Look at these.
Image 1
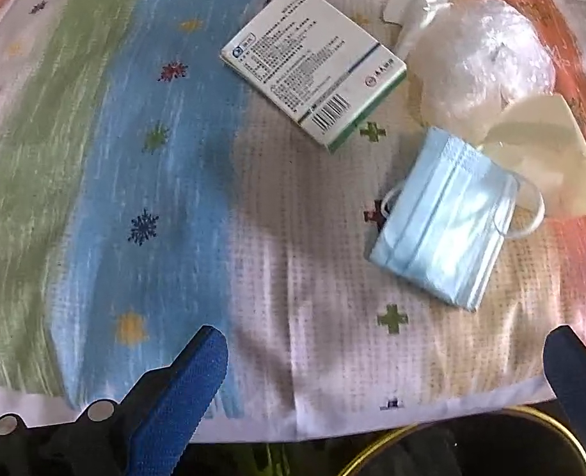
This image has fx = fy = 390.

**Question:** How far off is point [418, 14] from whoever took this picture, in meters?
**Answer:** 0.214

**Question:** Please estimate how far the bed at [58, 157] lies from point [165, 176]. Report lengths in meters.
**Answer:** 0.093

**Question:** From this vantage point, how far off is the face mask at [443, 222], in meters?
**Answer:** 0.193

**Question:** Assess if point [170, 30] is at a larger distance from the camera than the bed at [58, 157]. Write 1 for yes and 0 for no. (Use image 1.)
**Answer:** 1

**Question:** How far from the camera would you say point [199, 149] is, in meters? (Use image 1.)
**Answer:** 0.242

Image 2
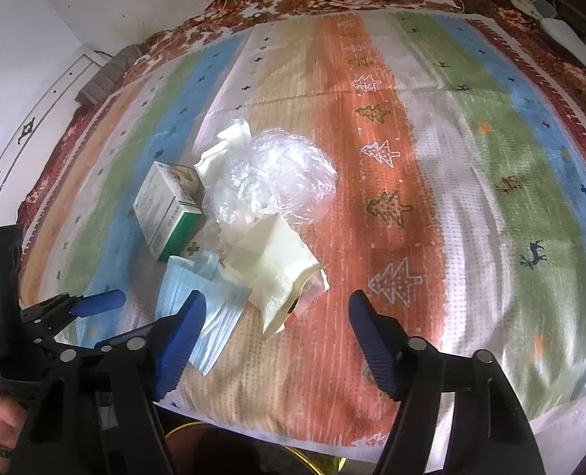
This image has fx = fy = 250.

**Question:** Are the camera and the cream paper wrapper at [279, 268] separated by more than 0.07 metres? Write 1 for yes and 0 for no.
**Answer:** 1

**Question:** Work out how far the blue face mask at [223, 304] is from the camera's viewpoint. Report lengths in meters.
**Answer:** 0.181

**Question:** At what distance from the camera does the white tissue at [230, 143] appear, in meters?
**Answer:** 0.226

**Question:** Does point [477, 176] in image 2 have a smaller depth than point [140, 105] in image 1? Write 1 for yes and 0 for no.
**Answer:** 1

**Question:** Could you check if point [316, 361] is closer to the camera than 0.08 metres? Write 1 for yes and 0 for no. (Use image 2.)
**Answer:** 0

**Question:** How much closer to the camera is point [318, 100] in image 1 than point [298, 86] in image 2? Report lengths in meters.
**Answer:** 0.113

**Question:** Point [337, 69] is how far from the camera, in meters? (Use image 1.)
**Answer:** 0.218

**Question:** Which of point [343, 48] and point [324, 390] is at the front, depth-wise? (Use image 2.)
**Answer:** point [324, 390]

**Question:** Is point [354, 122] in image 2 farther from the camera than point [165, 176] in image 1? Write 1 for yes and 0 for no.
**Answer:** 1

